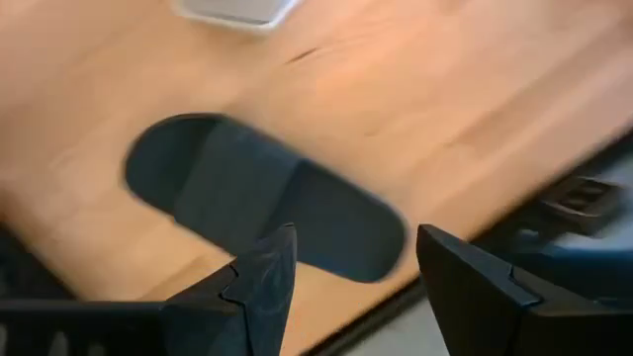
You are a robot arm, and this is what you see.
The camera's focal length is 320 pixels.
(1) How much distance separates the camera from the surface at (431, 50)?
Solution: 0.290 metres
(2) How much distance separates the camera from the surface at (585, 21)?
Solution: 0.305 metres
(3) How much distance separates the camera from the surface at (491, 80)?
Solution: 0.303 metres
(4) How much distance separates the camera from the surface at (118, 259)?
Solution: 0.284 metres
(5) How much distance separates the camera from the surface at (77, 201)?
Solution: 0.271 metres
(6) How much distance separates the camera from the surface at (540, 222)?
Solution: 0.306 metres
